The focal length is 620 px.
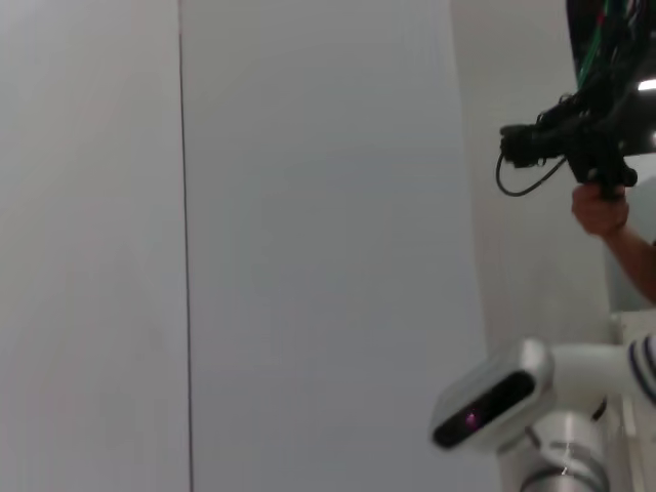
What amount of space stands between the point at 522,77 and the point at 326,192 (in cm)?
105.8

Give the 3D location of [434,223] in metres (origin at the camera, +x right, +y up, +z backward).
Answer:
(0.150, 0.033, -0.828)

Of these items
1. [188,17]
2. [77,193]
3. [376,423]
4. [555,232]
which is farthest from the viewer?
[555,232]

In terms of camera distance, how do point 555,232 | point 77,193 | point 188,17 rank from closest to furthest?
point 77,193 < point 188,17 < point 555,232

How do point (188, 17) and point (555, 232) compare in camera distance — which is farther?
point (555, 232)

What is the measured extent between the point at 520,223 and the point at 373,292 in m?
0.892

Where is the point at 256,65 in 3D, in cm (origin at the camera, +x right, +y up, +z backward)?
(-9.3, 26.6, -90.6)

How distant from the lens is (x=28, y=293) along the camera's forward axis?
56.0 cm

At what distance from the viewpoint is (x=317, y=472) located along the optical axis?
0.795 meters

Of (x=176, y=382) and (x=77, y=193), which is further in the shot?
(x=176, y=382)

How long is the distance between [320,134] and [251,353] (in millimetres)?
314

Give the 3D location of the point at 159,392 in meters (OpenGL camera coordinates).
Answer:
(-0.196, -0.174, -0.762)

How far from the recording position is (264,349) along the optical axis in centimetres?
83.0

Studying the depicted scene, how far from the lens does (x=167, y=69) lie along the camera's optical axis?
2.926 feet

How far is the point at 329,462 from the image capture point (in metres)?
0.795

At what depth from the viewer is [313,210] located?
0.853m

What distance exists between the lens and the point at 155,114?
838 mm

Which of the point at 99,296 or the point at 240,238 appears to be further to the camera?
the point at 240,238

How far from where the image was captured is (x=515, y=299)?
1544mm

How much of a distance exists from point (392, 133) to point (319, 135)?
0.330ft

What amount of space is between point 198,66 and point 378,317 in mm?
455

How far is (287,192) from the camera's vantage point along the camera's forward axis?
33.96 inches

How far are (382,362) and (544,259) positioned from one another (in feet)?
2.969
